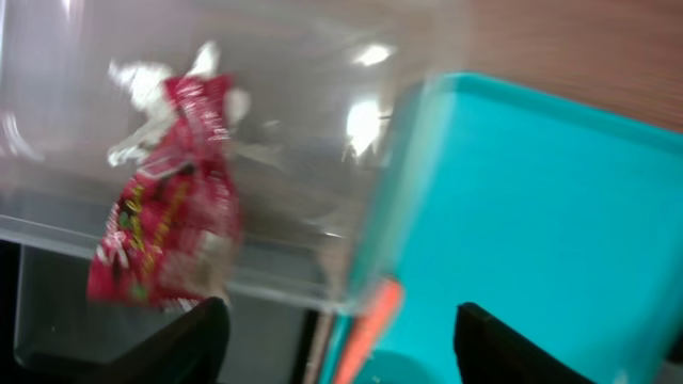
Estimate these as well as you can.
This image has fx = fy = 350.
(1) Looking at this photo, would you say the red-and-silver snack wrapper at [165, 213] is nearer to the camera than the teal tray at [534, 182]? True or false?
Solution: true
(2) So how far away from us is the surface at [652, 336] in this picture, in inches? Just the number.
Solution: 12.8
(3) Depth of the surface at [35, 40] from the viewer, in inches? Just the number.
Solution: 10.5
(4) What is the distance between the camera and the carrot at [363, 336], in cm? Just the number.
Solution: 30.1
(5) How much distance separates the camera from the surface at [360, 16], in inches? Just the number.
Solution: 10.7
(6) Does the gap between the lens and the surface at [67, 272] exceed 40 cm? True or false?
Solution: false
